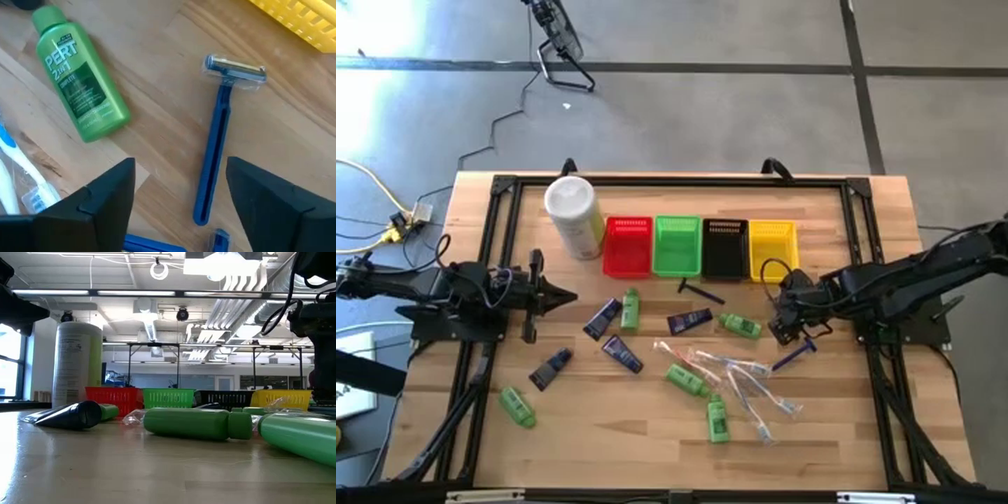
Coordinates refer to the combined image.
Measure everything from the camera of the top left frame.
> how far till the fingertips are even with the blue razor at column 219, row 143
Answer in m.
0.042 meters
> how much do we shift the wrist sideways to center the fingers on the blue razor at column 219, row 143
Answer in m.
Right: 0.026 meters
